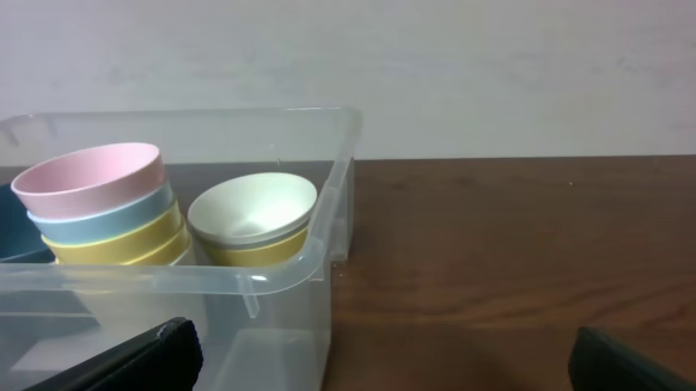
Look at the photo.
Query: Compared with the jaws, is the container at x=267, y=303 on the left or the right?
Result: left
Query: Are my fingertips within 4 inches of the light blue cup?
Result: no
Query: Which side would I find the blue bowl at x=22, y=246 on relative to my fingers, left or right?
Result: left
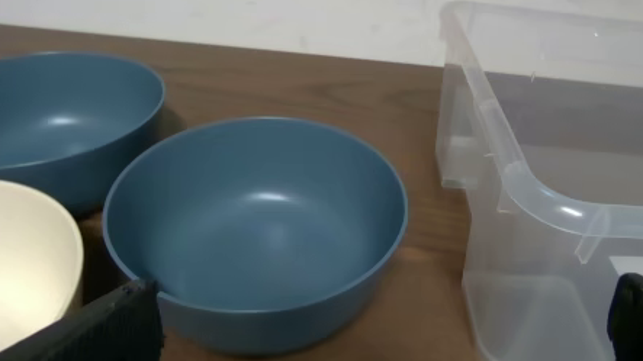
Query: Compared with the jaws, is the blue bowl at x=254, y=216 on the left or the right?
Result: left
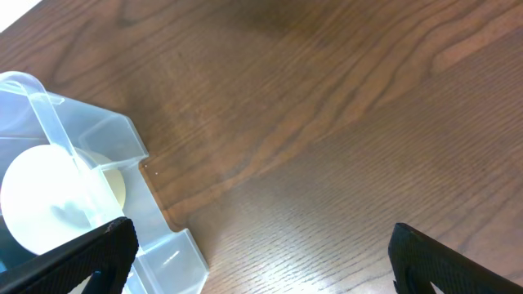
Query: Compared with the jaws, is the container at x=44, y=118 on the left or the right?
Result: left
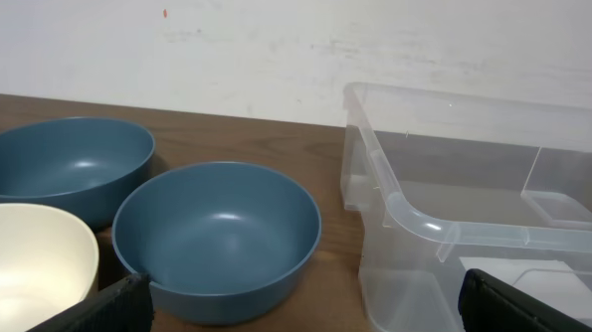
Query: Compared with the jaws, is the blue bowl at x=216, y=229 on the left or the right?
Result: left
